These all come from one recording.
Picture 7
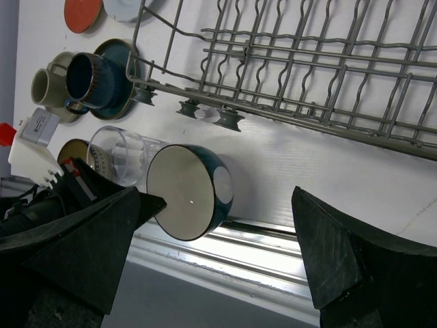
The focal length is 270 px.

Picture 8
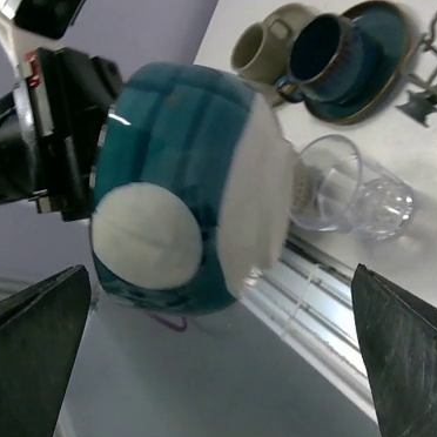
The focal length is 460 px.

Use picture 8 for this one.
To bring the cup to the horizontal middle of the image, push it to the left.
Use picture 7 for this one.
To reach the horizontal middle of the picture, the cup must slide right.
